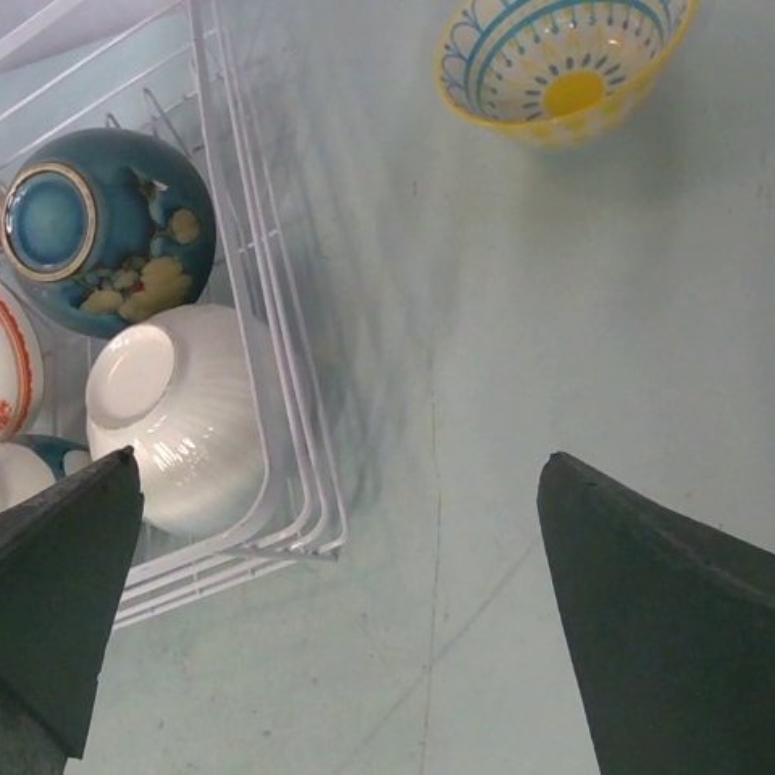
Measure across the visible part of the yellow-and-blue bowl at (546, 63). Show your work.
Real size: about 10.8 cm
Edge pixels: (436, 74), (656, 74)
Size in pixels = 656 - 436 = 220 px
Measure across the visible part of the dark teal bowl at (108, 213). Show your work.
Real size: about 11.5 cm
Edge pixels: (14, 267), (208, 185)
Size in pixels = sqrt((208 - 14)^2 + (267 - 185)^2) = 211 px
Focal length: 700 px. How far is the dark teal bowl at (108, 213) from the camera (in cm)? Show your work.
Distance from the camera = focal length * real size / size in pixels = 700 * 11.5 / 211 = 38.2 cm
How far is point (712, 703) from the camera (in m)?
0.080
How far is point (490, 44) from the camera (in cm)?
38.0
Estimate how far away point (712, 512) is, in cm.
27.3
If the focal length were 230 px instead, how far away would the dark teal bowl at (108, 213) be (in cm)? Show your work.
Distance from the camera = focal length * real size / size in pixels = 230 * 11.5 / 211 = 12.5 cm
